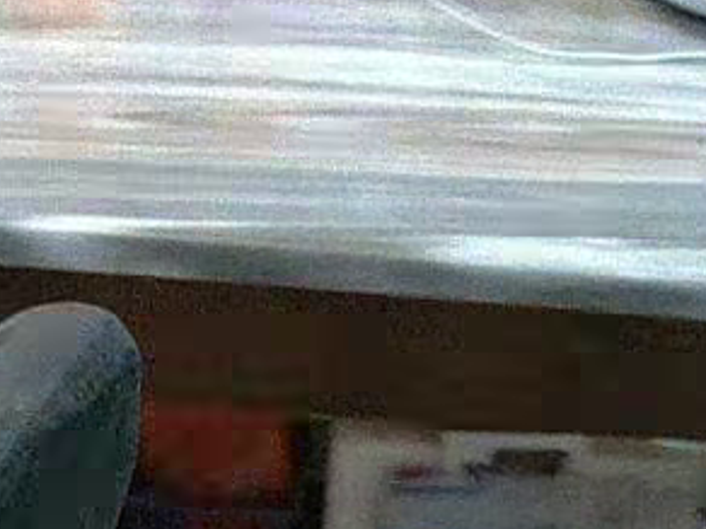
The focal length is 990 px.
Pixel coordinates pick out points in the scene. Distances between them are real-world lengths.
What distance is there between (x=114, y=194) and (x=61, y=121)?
0.273ft

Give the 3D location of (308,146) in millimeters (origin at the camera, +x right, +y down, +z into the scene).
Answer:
(-19, -51, 426)

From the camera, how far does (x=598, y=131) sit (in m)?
0.481

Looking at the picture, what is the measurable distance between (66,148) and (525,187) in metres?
0.188

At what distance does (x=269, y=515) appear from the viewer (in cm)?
99.2

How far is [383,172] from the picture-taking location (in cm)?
40.6

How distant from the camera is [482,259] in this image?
13.39 inches

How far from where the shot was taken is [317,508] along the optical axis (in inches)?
39.89

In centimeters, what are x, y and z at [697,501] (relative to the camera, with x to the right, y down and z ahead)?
(33.5, 23.0, 92.8)

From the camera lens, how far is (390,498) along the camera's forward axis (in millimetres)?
894

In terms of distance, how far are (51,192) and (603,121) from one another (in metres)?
0.274

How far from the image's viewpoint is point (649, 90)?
1.827 feet

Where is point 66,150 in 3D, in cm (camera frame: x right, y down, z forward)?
(-11.4, -4.5, 40.2)

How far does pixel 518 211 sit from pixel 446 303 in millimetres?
58

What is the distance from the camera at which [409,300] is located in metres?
0.347

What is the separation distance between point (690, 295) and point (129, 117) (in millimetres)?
253

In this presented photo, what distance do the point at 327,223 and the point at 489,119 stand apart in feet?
0.513

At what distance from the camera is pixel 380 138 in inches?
17.44
